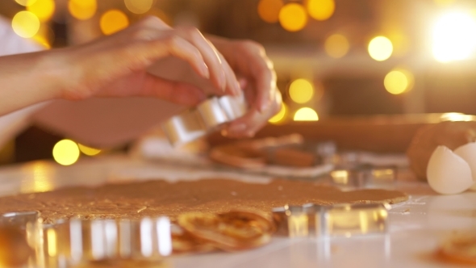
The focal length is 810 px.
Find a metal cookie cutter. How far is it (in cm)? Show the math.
Position in the image: (331, 219)
Edges: (274, 220), (387, 219)
Span in the image = √((387 − 274)² + (220 − 219)²) = 113 px
Actual span ≈ 7.5 cm
Depth = focal length × actual span ÷ span in the image = 810 × 7.5 ÷ 113 = 53.8 cm
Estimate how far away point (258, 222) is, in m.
0.55
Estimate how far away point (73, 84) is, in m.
0.64
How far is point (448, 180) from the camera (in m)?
0.66
